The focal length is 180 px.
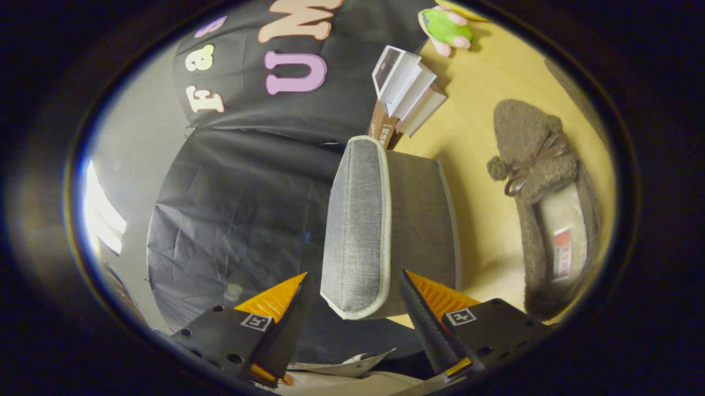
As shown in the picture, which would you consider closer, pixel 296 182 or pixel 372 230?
pixel 372 230

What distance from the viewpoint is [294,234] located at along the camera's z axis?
0.811 meters

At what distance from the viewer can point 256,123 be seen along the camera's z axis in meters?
0.876

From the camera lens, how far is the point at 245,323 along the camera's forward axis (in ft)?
0.179

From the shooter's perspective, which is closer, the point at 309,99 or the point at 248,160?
the point at 309,99

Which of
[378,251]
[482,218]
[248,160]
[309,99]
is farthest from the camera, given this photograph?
[248,160]

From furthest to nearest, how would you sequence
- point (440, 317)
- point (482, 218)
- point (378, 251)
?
1. point (482, 218)
2. point (378, 251)
3. point (440, 317)

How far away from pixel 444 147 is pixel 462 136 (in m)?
0.051

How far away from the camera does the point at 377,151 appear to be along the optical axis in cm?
22.2

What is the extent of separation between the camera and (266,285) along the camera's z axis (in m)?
0.678

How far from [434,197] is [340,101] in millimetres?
789

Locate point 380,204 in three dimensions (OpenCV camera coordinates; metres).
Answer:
(0.026, -0.001, 0.188)

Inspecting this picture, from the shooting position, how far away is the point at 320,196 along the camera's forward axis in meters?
0.909

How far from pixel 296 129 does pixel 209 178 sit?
62.0cm

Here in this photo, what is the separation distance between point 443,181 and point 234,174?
39.84 inches

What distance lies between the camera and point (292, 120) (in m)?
0.870

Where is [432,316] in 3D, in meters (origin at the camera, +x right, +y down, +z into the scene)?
(0.040, 0.067, 0.071)

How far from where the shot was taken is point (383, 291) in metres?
0.148

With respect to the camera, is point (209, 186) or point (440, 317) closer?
point (440, 317)

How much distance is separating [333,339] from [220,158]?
1249 mm

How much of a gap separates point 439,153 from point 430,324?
1.092 feet

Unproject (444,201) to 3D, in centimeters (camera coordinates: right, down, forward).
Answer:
(13.1, -0.7, 24.6)

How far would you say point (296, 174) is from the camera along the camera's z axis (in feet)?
3.028
